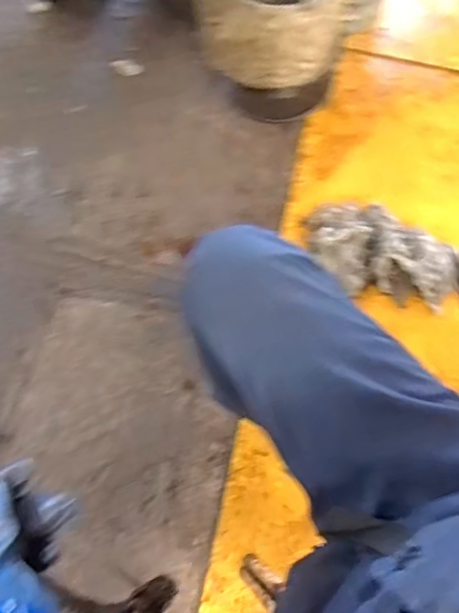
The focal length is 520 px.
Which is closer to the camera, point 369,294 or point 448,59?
point 369,294

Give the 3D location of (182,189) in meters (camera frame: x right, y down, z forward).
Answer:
(-0.091, -0.228, 1.019)

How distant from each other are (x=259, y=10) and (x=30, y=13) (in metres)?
0.605

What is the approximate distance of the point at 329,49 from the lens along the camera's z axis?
38.02 inches

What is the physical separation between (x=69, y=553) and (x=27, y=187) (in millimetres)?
648

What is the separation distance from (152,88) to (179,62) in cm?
8.2

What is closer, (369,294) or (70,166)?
(369,294)

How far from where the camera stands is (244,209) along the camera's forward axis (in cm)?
97.4

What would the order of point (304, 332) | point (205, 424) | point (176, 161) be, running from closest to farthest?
point (304, 332), point (205, 424), point (176, 161)

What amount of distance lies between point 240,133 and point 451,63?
0.525 meters

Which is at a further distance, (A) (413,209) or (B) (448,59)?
(B) (448,59)

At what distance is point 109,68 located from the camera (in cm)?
111.1

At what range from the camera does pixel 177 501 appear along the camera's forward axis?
81.6cm

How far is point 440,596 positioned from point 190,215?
86.1cm

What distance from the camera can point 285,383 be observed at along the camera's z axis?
0.402m

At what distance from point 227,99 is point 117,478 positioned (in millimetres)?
772

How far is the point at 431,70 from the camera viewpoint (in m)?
1.141

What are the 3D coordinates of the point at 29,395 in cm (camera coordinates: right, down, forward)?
(-32.2, 14.4, 86.0)

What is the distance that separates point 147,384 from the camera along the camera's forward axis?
867 millimetres

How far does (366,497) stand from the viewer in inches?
15.76

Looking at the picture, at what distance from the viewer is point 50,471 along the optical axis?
0.810 metres

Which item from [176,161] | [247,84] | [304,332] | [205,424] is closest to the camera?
[304,332]

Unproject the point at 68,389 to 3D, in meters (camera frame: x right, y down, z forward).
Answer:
(-0.261, 0.136, 0.866)
